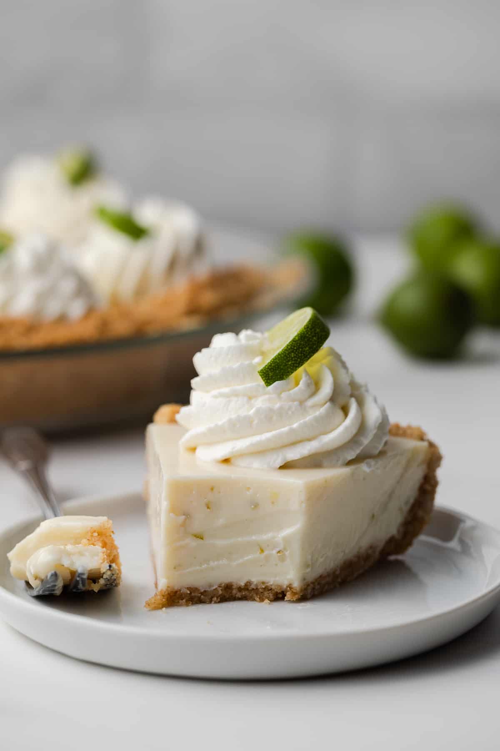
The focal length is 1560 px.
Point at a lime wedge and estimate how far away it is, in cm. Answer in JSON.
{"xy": [292, 344], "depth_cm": 51.8}
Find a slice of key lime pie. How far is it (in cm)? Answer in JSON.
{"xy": [279, 473], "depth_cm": 50.7}
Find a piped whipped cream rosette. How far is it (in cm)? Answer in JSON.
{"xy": [279, 410], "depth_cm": 52.0}
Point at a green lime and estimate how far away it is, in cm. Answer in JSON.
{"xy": [428, 315], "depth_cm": 87.8}
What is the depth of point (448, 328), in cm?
87.9
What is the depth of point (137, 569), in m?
0.53
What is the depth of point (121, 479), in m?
0.68
